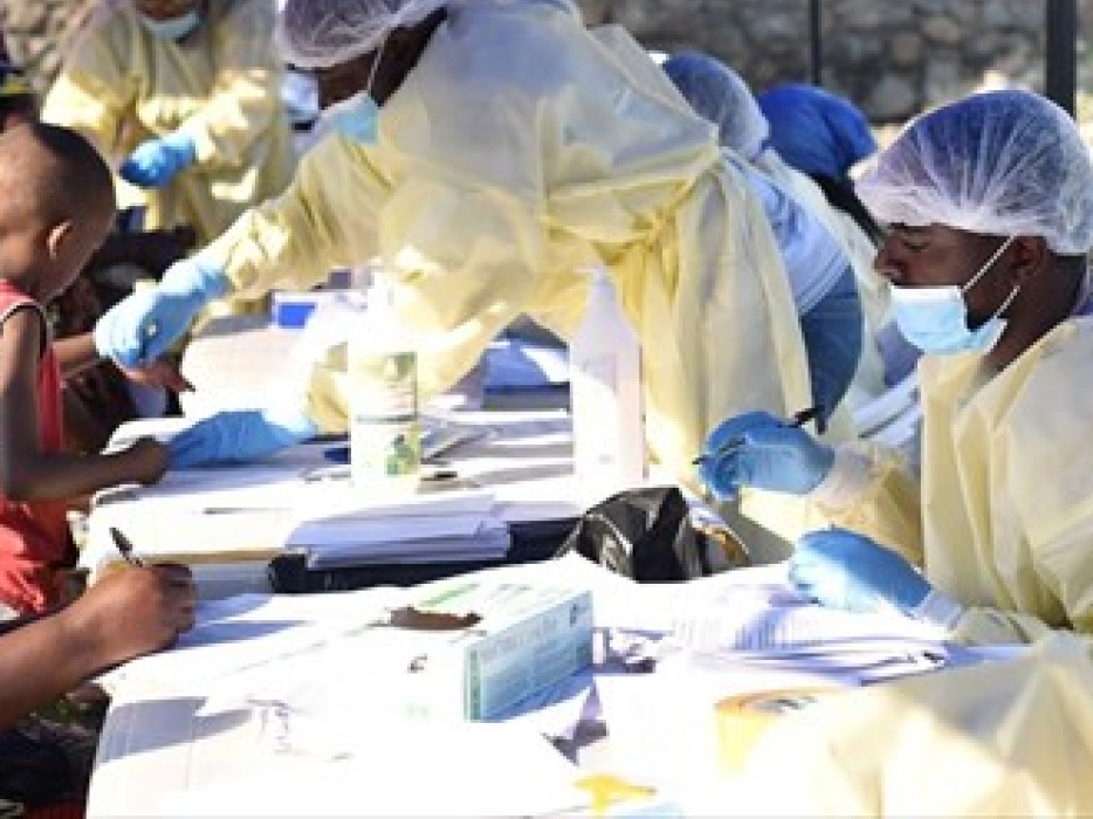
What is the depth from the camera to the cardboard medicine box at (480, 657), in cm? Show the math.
Opposite edges: (385, 621), (591, 600)
True size across the view ≈ 17.6 cm
Size in the image = √((591 − 385)² + (621 − 600)²) = 207 px
Focal length ≈ 2460 px
Distance from the camera = focal length × true size ÷ size in the image = 2460 × 17.6 ÷ 207 = 209.2 cm
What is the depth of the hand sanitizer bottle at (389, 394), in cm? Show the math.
Opposite edges: (378, 272), (387, 488)
True size across the view ≈ 26.6 cm
Size in the image = √((387 − 378)² + (488 − 272)²) = 216 px
Distance from the camera = focal length × true size ÷ size in the image = 2460 × 26.6 ÷ 216 = 302.9 cm
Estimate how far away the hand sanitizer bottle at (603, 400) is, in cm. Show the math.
Opposite edges: (600, 272), (610, 495)
True size across the view ≈ 27.3 cm
Size in the image = √((610 − 600)² + (495 − 272)²) = 223 px
Distance from the camera = focal length × true size ÷ size in the image = 2460 × 27.3 ÷ 223 = 301.2 cm
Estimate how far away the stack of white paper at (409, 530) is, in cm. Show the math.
Opposite edges: (286, 537), (508, 526)
True size across the view ≈ 25.0 cm
Size in the image = √((508 − 286)² + (537 − 526)²) = 222 px
Distance from the camera = focal length × true size ÷ size in the image = 2460 × 25.0 ÷ 222 = 277.0 cm
